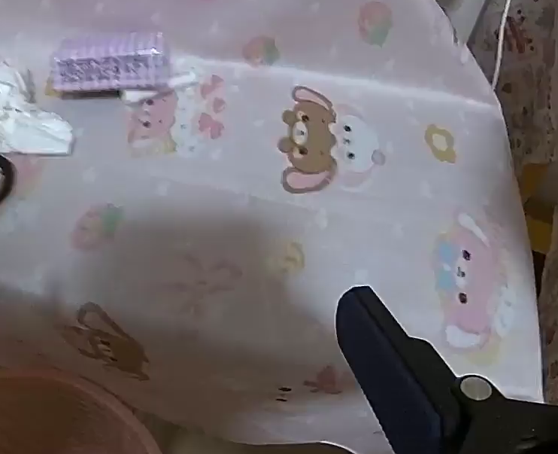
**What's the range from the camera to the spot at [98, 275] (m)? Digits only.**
0.203

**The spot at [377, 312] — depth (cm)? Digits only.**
10.4

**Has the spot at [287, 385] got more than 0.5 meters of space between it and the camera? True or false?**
false

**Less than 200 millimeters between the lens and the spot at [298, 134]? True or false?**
false

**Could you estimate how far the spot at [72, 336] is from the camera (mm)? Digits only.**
223

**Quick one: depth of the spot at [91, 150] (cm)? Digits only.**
24.9

